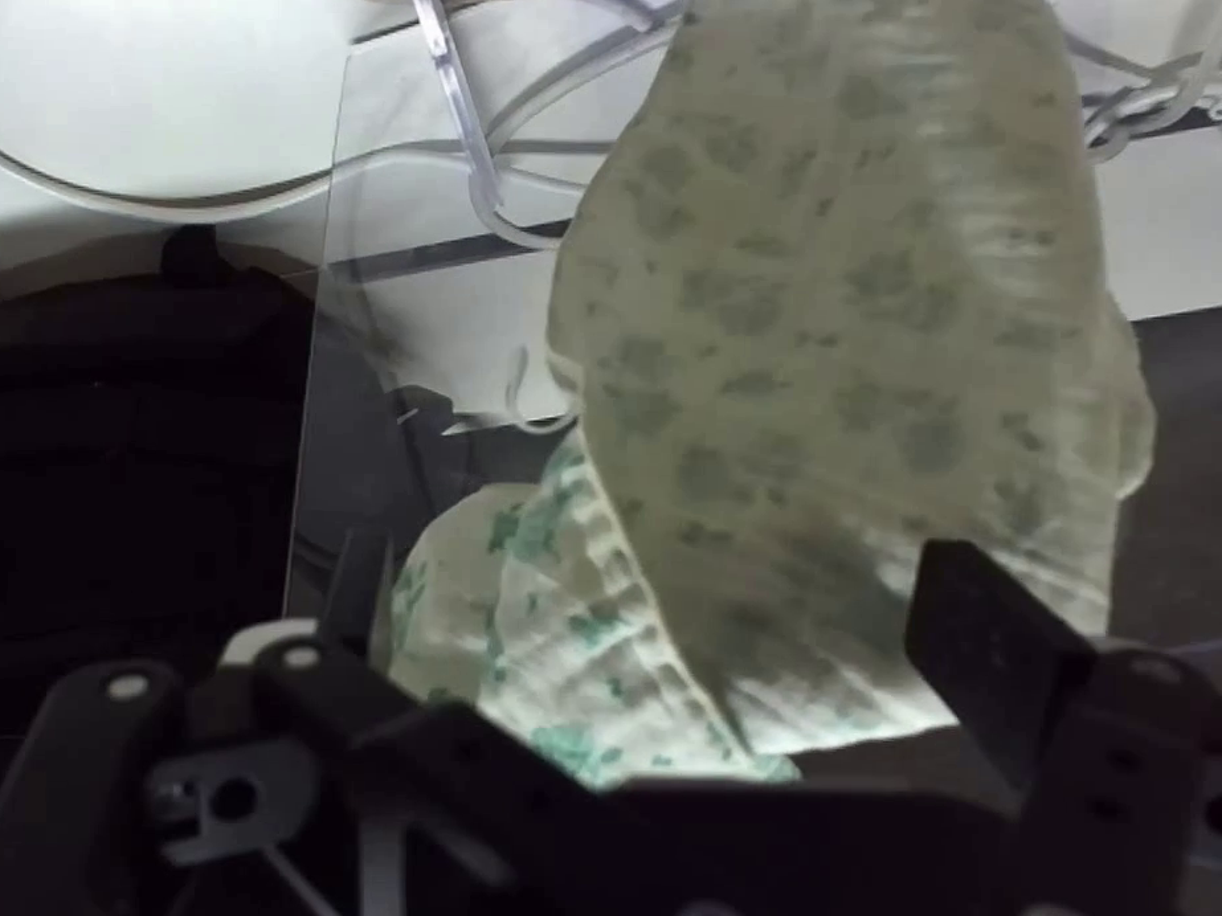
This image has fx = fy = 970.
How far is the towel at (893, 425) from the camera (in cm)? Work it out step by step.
Physical span ≈ 12.5 cm
Edge pixels: (556, 262), (1116, 533)
Span in the image = √((1116 − 556)² + (533 − 262)²) = 622 px
Distance from the camera = focal length × physical span / span in the image = 970 × 12.5 / 622 = 19.5 cm
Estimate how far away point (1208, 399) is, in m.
0.672
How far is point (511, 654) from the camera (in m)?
0.183
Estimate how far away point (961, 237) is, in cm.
20.8
